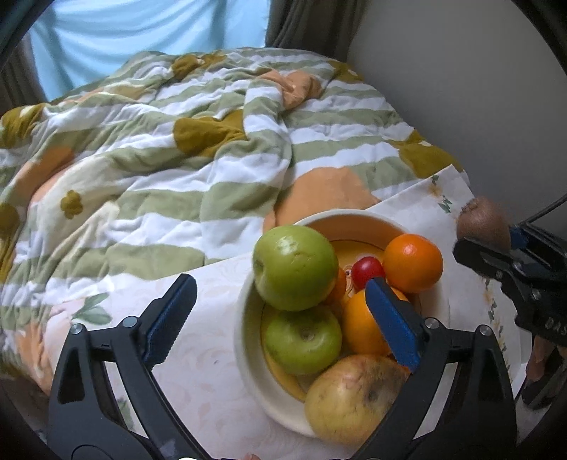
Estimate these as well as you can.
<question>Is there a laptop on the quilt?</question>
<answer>No, there isn't.</answer>
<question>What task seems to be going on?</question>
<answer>Robot grippers seem to be moving fruit into or out of a bowl.</answer>
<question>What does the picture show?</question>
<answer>A black gripper is over a pale bowl of mixed round fruit on a floral cloth, with a rumpled striped quilt behind it and another robot gripper holding a brown round object at the right.</answer>
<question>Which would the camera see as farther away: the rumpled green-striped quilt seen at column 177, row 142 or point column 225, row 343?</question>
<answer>The rumpled green-striped quilt seen at column 177, row 142</answer>
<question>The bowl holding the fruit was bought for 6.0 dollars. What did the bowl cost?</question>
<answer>6.0 dollars</answer>
